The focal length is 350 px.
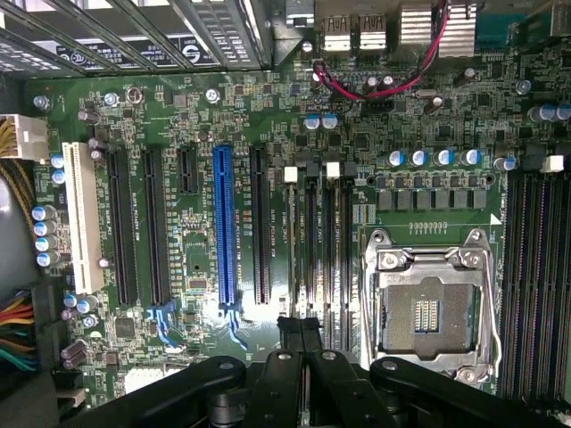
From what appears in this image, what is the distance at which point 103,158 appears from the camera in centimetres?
19.7

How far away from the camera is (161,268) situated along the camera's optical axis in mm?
209

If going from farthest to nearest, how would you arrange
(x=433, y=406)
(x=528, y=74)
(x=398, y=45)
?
(x=528, y=74), (x=398, y=45), (x=433, y=406)

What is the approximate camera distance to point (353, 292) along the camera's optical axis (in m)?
0.207

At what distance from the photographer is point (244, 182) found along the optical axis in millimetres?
203

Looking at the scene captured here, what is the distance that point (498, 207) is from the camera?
0.652 ft

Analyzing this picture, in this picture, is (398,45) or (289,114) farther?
(289,114)

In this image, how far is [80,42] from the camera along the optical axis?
154mm

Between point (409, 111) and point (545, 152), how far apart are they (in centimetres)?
7.8

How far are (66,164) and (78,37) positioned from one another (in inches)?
2.85

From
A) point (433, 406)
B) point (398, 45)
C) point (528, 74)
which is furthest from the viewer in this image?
point (528, 74)

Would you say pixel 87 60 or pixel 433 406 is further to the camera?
pixel 87 60

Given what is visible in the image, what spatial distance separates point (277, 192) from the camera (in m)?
0.203

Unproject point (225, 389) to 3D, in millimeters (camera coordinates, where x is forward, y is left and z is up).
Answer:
(94, 16, -46)

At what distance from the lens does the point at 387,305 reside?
20.5 cm

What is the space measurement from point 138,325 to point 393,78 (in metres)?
0.209

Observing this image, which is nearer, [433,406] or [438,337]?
[433,406]

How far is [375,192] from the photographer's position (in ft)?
0.659

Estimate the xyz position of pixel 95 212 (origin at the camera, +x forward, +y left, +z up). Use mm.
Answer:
(205, 111, 3)

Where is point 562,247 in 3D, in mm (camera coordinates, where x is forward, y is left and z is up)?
(198, -158, -17)

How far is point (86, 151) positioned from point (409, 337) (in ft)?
0.704

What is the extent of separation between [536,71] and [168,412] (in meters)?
0.234

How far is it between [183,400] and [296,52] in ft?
0.581
